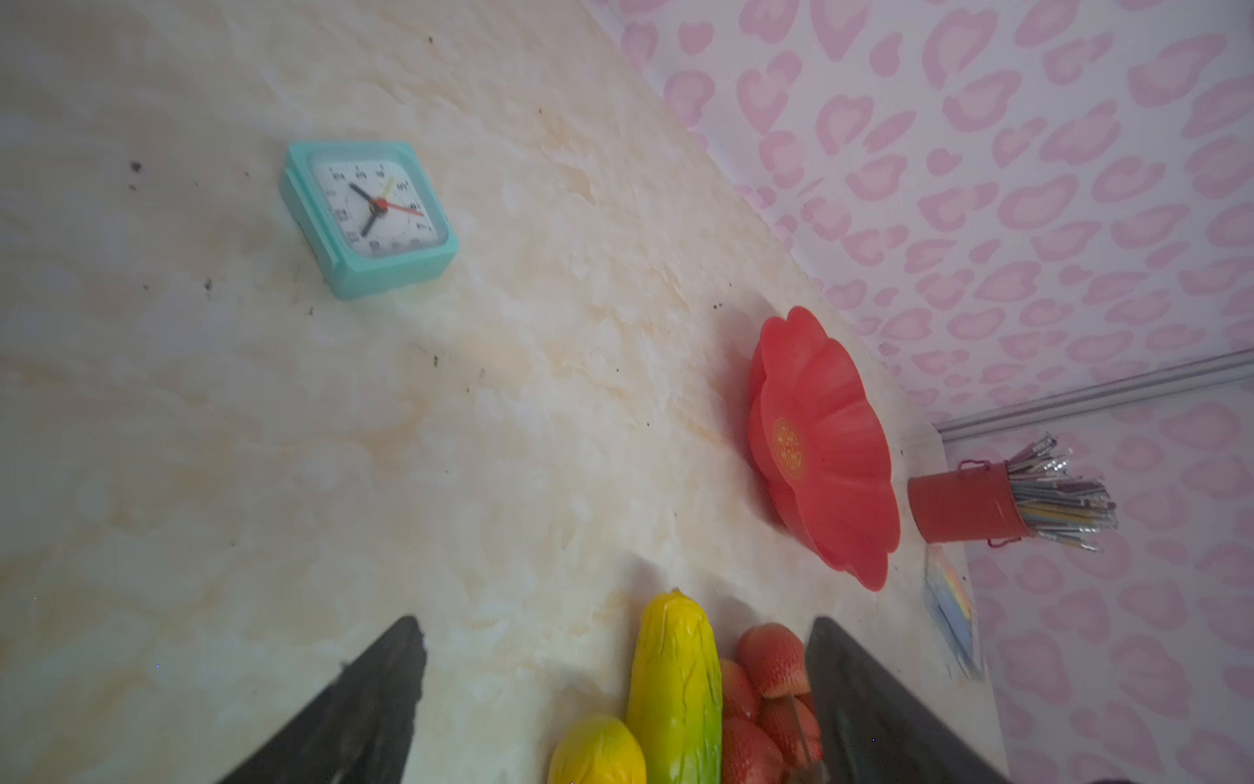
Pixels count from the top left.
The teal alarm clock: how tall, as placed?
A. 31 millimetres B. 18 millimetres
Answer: A
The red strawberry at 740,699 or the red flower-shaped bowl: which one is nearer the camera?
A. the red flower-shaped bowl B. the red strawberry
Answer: B
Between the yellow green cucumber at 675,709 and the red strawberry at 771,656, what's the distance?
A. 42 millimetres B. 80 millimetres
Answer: B
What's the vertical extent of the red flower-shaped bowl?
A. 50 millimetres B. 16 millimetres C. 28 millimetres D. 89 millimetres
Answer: A
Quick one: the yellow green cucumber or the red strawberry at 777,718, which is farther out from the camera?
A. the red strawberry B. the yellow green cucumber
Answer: A
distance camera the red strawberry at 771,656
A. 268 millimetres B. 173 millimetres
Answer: A
